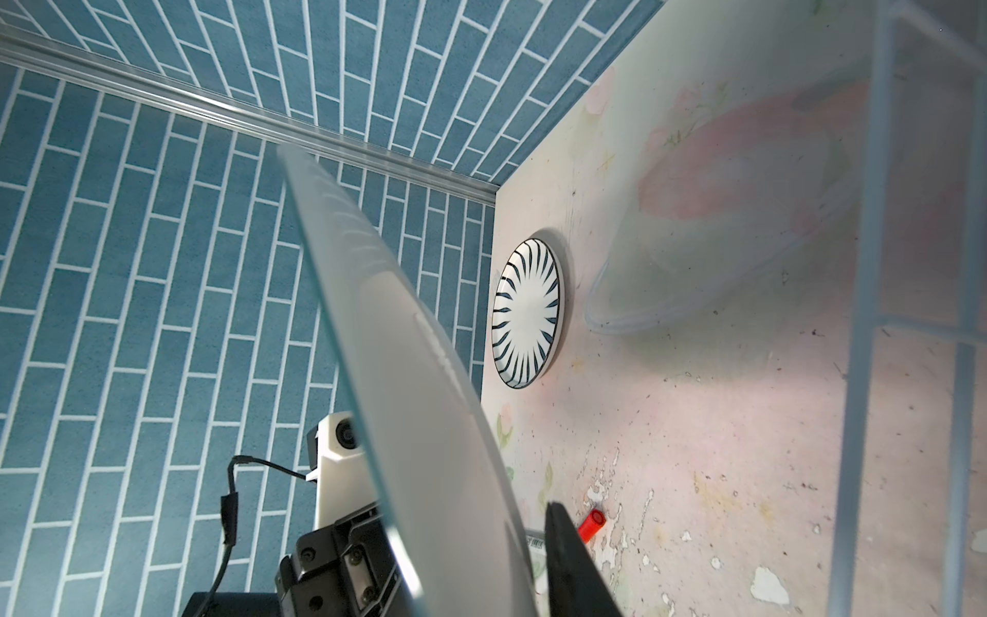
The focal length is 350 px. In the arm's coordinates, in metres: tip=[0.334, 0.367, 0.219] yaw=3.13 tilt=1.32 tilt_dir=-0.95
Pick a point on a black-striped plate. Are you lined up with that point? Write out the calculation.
Black-striped plate: at (528, 312)
Where the gripper would land if it went straight down: (884, 505)
Offset right in the image ~ -0.314 m
Offset up in the image ~ 0.234 m
Image right, in the arm's axes = (cos(yaw), sin(yaw)) = (cos(3.13), sin(3.13)) = (-1.000, 0.012)
Image up, in the arm's axes = (-sin(yaw), cos(yaw)) = (-0.012, -1.000)
Move = offset right * image right + offset up * image up = -0.314 * (-1.000, 0.012) + 0.234 * (-0.012, -1.000) = (0.311, -0.238) m
Goal = tip + move = (0.334, 0.367) + (0.311, -0.238) = (0.645, 0.129) m
Length of the move = sqrt(0.311**2 + (-0.238)**2) = 0.392 m
Lined up (within 0.02 m)? 0.392 >= 0.02, so no
